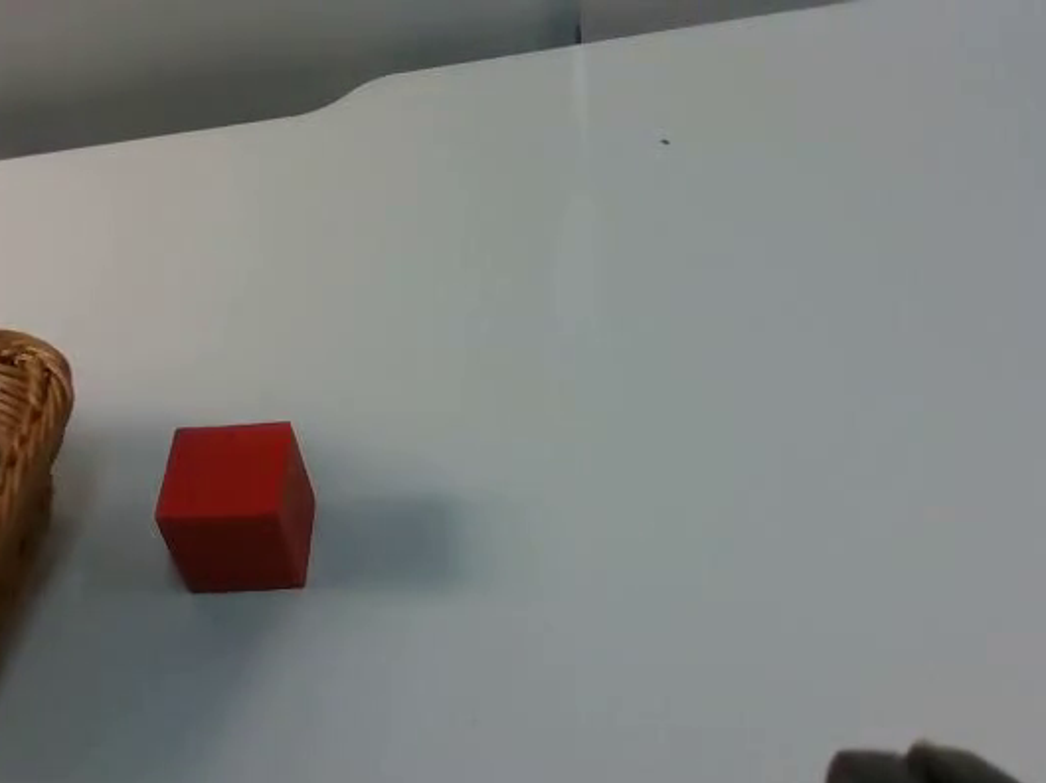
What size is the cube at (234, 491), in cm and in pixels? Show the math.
Physical span ≈ 6.9 cm
Edges: (231, 426), (240, 592)
Span in pixels = √((240 - 231)² + (592 - 426)²) = 166 px
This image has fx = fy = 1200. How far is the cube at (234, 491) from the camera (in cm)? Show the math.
Distance = focal length × physical span / span in pixels = 1200 × 6.9 / 166 = 49.9 cm
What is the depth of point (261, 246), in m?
0.66
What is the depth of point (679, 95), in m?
0.70
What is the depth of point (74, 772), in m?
0.46
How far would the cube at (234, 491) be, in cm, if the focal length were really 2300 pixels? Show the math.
Distance = focal length × physical span / span in pixels = 2300 × 6.9 / 166 = 95.6 cm
